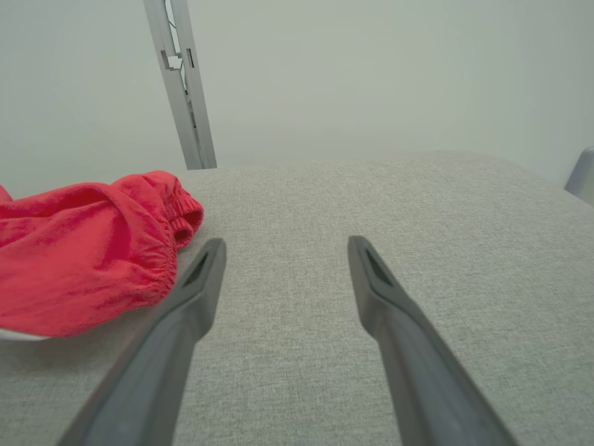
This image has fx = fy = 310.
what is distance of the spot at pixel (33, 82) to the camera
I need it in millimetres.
595
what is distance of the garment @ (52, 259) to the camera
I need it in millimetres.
169
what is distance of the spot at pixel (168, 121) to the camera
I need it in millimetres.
671
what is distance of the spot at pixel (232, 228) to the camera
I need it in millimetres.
293
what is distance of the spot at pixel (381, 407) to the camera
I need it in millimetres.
168
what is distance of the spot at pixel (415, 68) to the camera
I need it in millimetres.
660
